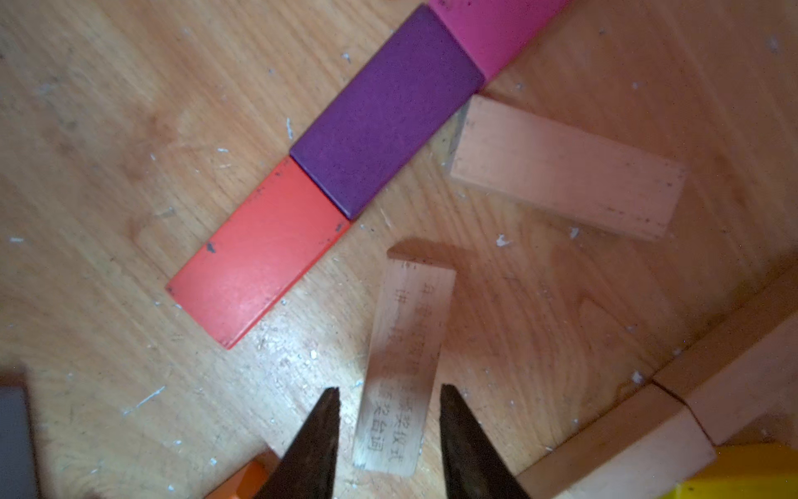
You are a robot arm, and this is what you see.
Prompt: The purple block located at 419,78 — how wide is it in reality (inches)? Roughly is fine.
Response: 1 inch

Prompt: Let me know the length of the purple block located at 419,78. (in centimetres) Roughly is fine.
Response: 6 centimetres

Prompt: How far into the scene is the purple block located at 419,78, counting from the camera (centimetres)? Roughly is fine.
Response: 9 centimetres

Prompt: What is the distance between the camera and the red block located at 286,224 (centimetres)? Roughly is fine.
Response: 9 centimetres

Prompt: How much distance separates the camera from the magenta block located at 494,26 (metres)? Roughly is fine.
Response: 0.08 metres

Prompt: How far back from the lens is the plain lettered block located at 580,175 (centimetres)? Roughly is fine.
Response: 9 centimetres

